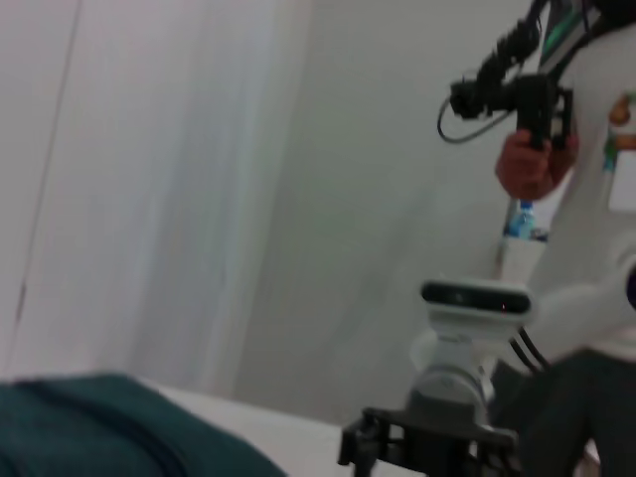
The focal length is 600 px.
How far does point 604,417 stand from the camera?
923 mm

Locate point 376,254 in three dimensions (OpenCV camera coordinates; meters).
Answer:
(0.191, 0.040, 1.794)

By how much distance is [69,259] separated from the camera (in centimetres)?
75.4

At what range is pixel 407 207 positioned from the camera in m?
1.791

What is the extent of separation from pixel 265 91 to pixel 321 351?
779 mm

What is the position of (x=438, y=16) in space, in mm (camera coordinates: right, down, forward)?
(372, -661, 1790)

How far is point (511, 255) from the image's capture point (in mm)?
1762

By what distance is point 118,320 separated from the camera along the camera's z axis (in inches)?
36.65

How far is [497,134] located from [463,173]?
146 millimetres

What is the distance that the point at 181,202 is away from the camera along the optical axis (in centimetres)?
106.9

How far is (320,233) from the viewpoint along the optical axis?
5.904 ft

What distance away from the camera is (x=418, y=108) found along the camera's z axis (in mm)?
1792

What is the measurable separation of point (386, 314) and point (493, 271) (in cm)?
33.7

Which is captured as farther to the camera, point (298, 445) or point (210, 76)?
point (210, 76)

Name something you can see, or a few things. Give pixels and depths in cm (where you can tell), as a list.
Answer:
- pale curtain (150, 190): 93.4 cm
- person (586, 199)

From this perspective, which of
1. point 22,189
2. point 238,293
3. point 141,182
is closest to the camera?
point 22,189

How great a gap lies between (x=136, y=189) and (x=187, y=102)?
195 millimetres

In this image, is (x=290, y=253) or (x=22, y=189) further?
(x=290, y=253)
